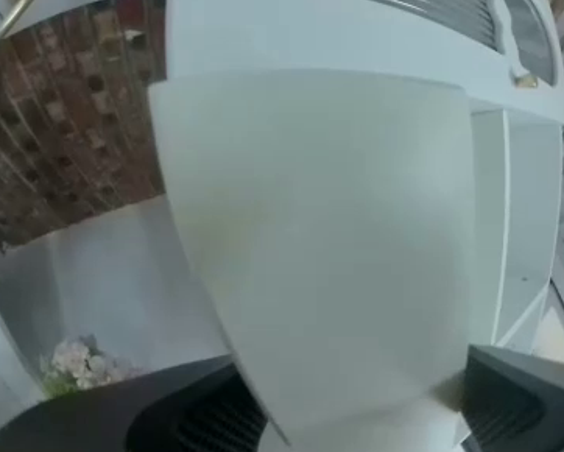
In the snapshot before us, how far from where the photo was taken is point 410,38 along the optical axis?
4.49 inches

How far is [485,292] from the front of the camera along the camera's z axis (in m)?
0.242

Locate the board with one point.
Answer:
(321,245)

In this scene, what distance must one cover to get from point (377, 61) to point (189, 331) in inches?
33.30

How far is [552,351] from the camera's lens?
2.136 feet

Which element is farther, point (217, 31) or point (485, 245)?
point (485, 245)

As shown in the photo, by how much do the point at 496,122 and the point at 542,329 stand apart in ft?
4.890

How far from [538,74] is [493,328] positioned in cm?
39.0

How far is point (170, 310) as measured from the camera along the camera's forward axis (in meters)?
0.751

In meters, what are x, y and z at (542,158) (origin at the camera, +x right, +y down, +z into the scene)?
(0.527, -0.152, 0.282)

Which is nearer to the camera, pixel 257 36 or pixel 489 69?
pixel 257 36

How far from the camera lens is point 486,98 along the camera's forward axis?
0.461 feet

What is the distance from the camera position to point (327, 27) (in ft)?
0.343

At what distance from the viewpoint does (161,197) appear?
2.694ft

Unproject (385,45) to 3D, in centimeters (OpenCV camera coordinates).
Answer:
(5.5, -11.2, 11.2)

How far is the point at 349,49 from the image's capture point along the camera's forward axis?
0.109 metres

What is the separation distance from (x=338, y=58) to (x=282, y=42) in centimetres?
3.1

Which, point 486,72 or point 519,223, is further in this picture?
point 519,223
